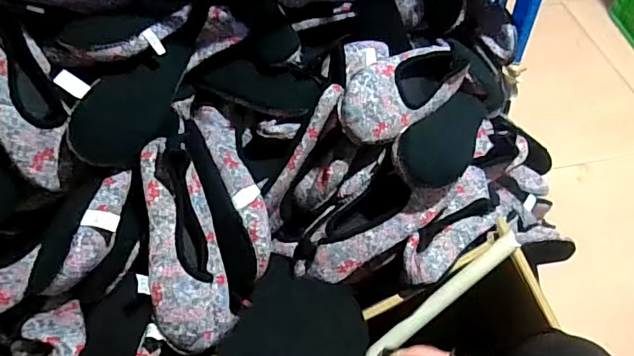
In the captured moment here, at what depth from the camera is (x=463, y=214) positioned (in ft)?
2.189

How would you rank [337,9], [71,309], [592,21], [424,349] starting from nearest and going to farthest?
[424,349] → [71,309] → [337,9] → [592,21]

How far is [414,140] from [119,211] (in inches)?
14.87

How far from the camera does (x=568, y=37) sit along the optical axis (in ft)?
5.192

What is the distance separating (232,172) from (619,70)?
1302 millimetres

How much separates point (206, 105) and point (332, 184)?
0.862 ft

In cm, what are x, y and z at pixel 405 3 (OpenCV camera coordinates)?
(16.1, -31.4, 88.0)

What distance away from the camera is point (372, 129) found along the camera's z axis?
2.089 ft

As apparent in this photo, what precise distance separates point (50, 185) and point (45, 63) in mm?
168

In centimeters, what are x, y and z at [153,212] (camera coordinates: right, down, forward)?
(-18.9, 4.1, 59.7)

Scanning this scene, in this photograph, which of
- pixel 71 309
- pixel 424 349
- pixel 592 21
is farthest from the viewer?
pixel 592 21

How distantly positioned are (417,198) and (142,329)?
1.191 feet

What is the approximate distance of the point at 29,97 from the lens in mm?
661

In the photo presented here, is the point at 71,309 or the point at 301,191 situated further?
the point at 301,191

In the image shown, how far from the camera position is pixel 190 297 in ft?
1.861

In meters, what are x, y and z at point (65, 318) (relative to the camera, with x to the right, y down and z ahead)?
(-0.272, 0.154, 0.564)

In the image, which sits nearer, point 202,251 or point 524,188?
point 202,251

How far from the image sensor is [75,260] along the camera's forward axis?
0.562 meters

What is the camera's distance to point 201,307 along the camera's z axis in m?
0.571

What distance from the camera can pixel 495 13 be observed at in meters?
0.891

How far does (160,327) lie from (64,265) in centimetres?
12.1

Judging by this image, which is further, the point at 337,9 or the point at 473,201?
the point at 337,9

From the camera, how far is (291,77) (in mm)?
780
